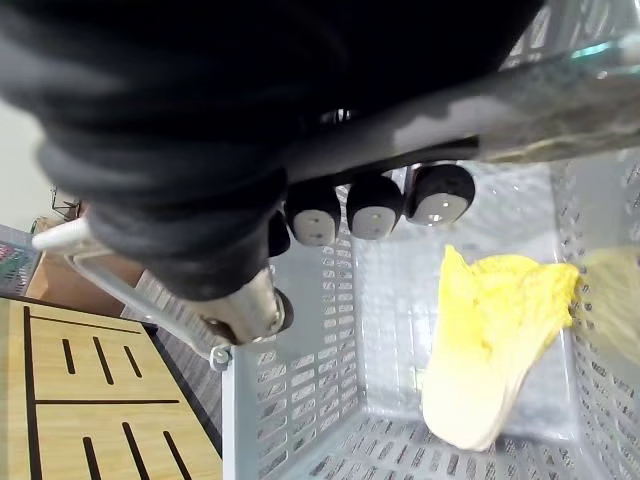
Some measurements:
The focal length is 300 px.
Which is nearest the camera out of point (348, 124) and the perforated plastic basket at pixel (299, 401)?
Point (348, 124)
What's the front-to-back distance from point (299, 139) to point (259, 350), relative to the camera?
6.5 inches
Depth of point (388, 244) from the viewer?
13.5 inches
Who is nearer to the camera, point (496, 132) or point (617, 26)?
Point (496, 132)
